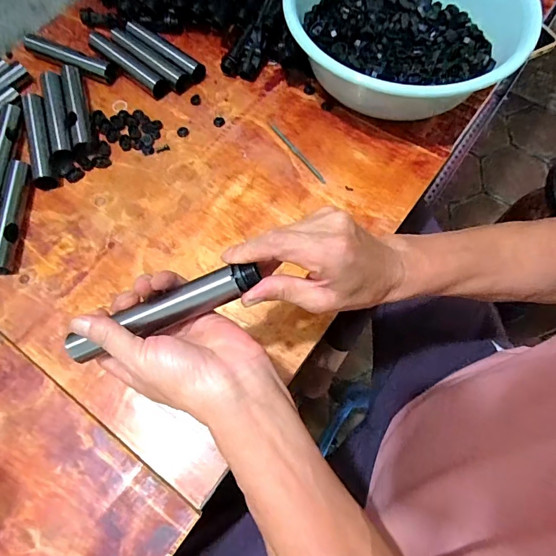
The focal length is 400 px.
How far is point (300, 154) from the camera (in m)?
0.501
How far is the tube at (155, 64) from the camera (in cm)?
55.2
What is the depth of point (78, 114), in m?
0.503
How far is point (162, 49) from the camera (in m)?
0.550
